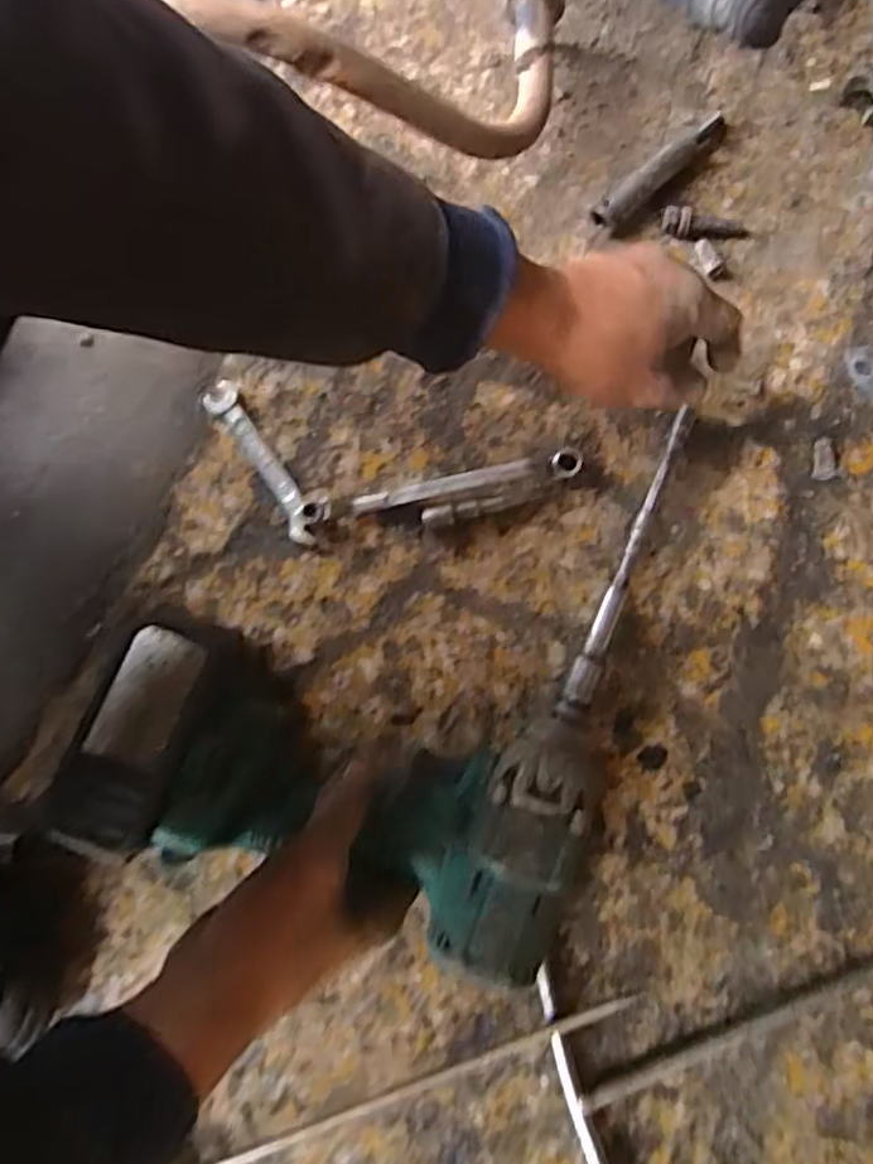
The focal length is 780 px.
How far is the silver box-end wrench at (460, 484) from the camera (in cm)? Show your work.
Edges: (306, 519), (584, 460)
Physical span parallel to the image plane ≈ 17.0 cm
Span in pixels = √((584 − 306)² + (519 − 460)²) = 284 px
Distance = focal length × physical span ÷ span in pixels = 780 × 17.0 ÷ 284 = 46.7 cm
